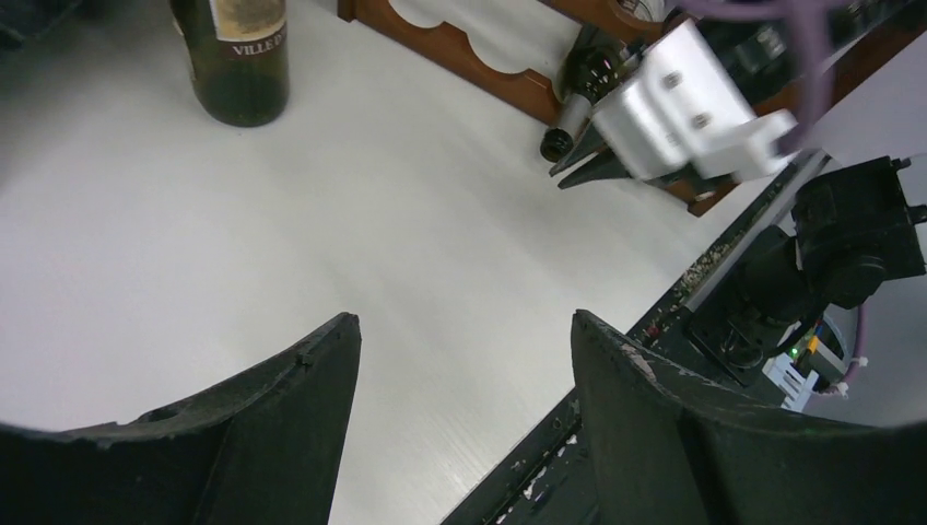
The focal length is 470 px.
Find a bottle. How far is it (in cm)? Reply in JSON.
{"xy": [233, 30], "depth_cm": 30.9}
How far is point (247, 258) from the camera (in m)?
0.337
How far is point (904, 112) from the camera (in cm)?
55.5
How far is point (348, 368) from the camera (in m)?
0.134
